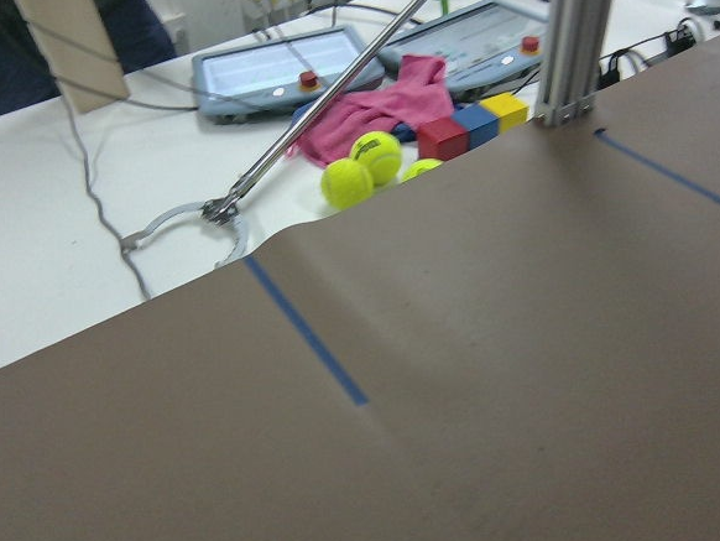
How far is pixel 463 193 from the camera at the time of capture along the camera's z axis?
0.560 m

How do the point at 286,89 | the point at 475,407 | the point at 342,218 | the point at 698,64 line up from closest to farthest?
1. the point at 475,407
2. the point at 342,218
3. the point at 698,64
4. the point at 286,89

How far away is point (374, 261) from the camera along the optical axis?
1.658ft

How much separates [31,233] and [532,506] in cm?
66.4

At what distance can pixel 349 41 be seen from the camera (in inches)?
38.45

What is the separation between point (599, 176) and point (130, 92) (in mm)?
742

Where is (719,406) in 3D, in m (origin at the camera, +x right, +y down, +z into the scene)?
(0.244, 0.093, 0.393)

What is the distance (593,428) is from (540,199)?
236 millimetres

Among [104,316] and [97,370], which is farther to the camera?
[104,316]

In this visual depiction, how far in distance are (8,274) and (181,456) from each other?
418 millimetres

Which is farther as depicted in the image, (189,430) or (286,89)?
(286,89)

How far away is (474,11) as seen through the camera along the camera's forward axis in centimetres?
99.9

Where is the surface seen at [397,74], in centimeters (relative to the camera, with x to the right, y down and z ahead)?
(5.7, -29.6, 87.4)

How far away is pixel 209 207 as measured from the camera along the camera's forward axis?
70.7 centimetres

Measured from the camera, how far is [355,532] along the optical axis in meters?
0.350

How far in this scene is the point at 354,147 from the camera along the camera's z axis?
702 mm

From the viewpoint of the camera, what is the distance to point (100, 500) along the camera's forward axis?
1.239 feet

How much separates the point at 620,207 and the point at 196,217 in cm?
48.2

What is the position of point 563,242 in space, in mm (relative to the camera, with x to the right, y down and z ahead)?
(178, -25, 508)

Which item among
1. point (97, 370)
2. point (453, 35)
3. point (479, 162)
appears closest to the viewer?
point (97, 370)

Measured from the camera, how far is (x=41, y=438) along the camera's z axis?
0.411m

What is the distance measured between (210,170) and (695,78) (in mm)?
614

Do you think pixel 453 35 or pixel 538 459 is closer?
pixel 538 459
